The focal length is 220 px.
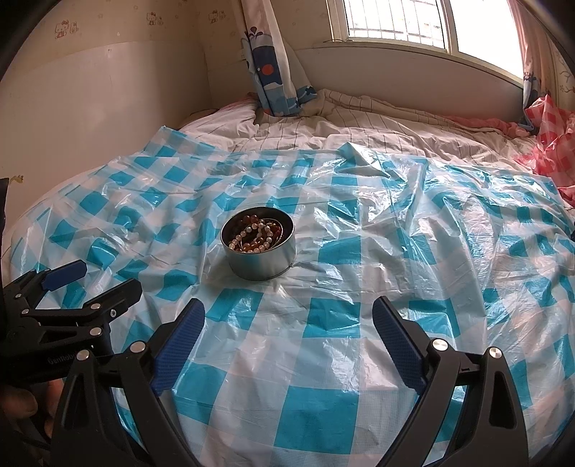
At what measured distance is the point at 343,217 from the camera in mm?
357

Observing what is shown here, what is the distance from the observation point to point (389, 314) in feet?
0.29

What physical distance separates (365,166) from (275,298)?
406mm

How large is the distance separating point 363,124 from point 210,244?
783mm

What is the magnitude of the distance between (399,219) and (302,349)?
9.15 inches

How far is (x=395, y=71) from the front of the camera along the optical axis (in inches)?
29.36

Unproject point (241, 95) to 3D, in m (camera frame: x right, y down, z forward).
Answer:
(-0.270, -0.836, 1.048)

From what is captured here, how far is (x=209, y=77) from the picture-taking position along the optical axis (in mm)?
1014

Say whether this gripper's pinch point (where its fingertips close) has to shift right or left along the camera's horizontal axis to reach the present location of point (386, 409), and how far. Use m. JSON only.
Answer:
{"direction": "right", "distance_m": 0.073}

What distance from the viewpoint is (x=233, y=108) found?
819 mm

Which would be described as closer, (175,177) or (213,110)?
(175,177)

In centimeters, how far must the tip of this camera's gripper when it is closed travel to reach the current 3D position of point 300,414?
9.6

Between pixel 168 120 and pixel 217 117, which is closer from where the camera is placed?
pixel 217 117

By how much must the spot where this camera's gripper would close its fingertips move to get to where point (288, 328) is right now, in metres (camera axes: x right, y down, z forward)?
(-0.001, 0.054, 0.087)

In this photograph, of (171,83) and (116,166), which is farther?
(171,83)

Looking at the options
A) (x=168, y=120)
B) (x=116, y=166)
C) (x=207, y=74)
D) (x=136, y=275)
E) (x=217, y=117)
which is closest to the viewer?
(x=136, y=275)

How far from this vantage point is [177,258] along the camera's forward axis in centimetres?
31.2

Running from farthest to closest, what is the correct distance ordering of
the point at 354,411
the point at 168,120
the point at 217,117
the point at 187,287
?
the point at 168,120 > the point at 217,117 > the point at 187,287 > the point at 354,411

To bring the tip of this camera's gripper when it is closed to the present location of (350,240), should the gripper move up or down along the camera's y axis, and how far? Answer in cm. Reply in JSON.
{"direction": "up", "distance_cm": 3.8}

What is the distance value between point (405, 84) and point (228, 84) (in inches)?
38.43

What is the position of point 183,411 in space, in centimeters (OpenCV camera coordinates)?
(-9.0, 14.5, 13.0)

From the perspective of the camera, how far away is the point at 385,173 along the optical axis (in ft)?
1.53

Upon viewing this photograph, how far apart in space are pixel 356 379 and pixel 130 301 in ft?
0.60

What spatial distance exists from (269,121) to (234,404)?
97.9cm

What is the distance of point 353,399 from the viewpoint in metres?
0.13

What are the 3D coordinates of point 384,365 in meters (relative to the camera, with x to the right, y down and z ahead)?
(0.081, 0.105, 0.154)

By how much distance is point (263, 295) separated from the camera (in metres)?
0.25
